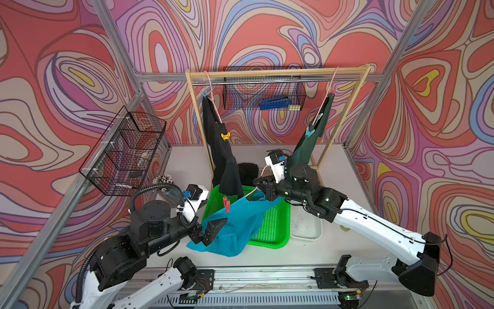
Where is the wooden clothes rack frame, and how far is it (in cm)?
(190, 74), 60.6 cm
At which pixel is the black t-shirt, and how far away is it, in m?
(228, 176), 0.681 m
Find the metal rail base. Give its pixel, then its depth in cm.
(248, 288), 74.3 cm
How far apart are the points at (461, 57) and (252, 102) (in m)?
0.791
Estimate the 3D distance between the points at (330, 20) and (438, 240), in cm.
83.1
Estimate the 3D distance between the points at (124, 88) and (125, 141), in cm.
25.7
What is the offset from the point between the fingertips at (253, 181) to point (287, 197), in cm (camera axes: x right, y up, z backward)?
10.2, -4.0, 9.3
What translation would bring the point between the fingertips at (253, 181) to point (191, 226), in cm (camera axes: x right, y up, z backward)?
-16.2, -9.2, 20.4
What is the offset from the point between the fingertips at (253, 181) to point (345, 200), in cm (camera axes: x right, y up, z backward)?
24.0, -3.3, 17.3
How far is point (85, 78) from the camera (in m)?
0.647
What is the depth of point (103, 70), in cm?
73.0
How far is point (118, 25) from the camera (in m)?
0.757
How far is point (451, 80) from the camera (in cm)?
62.4
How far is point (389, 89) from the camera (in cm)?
90.1
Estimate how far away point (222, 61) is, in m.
0.880
